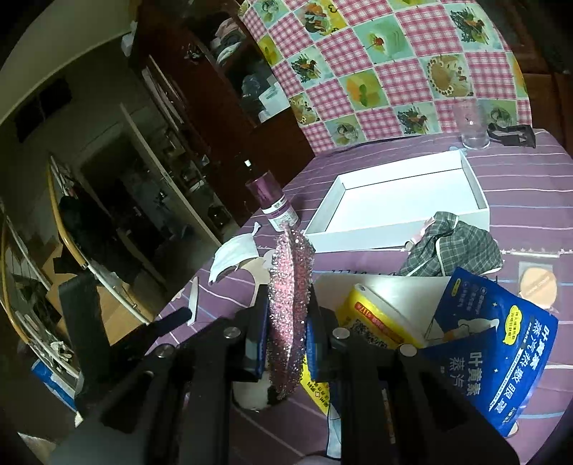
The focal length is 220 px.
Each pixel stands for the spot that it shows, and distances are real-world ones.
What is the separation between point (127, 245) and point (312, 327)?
2892 mm

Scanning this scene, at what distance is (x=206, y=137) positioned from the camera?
1197 millimetres

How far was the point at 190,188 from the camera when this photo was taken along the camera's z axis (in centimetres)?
241.1

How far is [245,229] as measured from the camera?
0.610 m

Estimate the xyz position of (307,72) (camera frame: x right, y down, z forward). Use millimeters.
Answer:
(72, -492, 525)

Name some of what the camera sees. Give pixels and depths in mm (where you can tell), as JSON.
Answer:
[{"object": "plaid cloth", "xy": [455, 246], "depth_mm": 138}, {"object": "blue packet", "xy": [494, 343]}, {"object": "yellow pack", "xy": [376, 322], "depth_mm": 127}, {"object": "glass", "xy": [470, 125]}, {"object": "pink glittery scrub sponge", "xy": [290, 286], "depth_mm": 96}, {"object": "white box", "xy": [404, 200], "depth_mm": 326}]

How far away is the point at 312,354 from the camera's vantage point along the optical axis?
0.229 ft

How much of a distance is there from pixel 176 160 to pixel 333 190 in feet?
8.037

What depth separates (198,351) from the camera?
6.4 cm

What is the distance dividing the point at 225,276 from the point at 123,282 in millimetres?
1047

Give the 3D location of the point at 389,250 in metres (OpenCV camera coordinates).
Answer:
(0.137, 0.019, 0.264)

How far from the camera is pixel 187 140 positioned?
4.455ft

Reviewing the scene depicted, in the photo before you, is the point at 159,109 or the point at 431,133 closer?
the point at 431,133

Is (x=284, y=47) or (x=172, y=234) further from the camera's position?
(x=172, y=234)

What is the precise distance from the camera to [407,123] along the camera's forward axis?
1.599ft

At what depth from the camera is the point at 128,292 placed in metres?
1.099

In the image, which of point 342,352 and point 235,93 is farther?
point 235,93

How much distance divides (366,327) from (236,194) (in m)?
1.440
